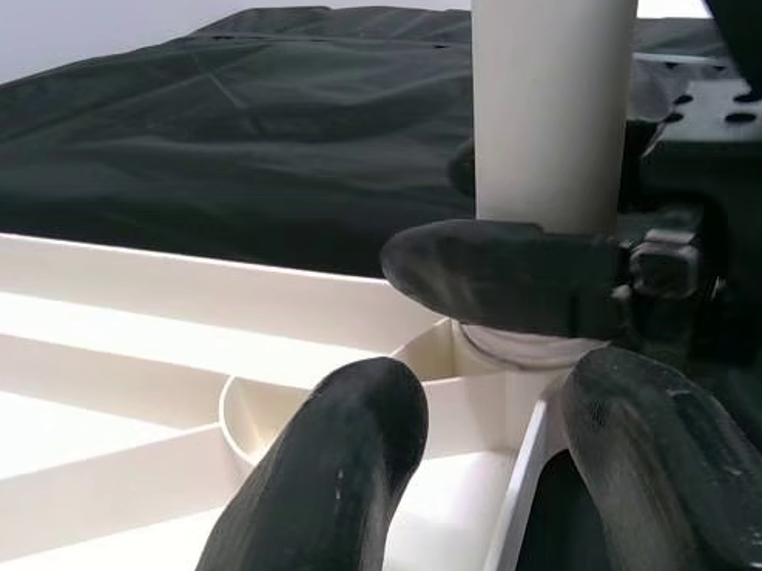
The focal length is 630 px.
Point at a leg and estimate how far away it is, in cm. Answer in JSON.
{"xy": [556, 104], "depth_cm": 12.0}
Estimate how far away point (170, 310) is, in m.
0.225
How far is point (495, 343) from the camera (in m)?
0.157
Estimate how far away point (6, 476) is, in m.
0.165
